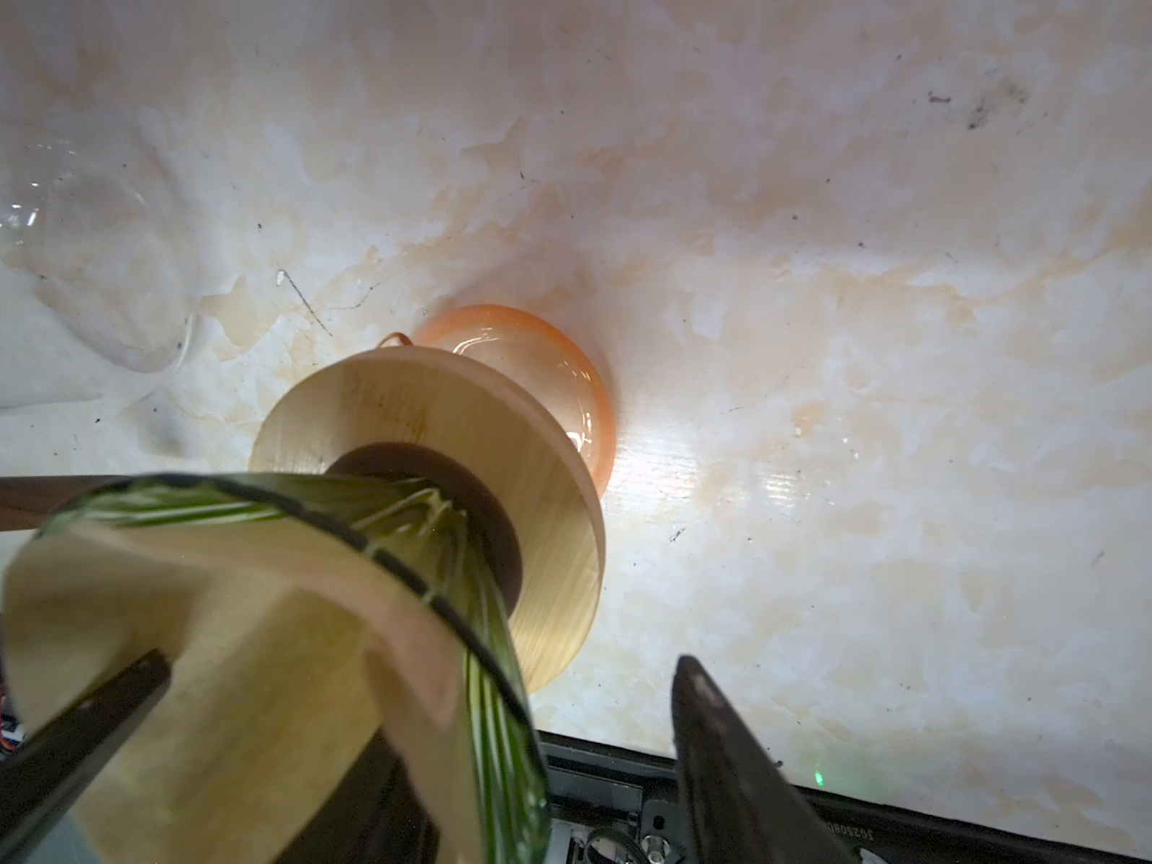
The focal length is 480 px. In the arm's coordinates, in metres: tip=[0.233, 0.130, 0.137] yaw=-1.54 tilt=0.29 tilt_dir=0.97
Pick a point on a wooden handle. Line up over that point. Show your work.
Wooden handle: at (22, 499)
Where the gripper would land: (579, 588)
Offset right in the image ≈ -0.237 m
Offset up in the image ≈ -0.016 m, after correcting for the viewing angle (in raw pixels, the point is above the landing spot)
Image right, in the arm's axes = (cos(yaw), sin(yaw)) = (cos(-1.54), sin(-1.54)) = (0.031, -1.000)
Image up, in the arm's axes = (-sin(yaw), cos(yaw)) = (1.000, 0.031)
Move = offset right × image right + offset up × image up = -0.237 × (0.031, -1.000) + (-0.016) × (1.000, 0.031) = (-0.023, 0.237) m
New position = tip + move = (0.233, 0.130) + (-0.023, 0.237) = (0.210, 0.367) m
Length of the move = √((-0.023)² + 0.237²) = 0.238 m
Lined up already (within 0.02 m)? 0.238 ≥ 0.02, so no
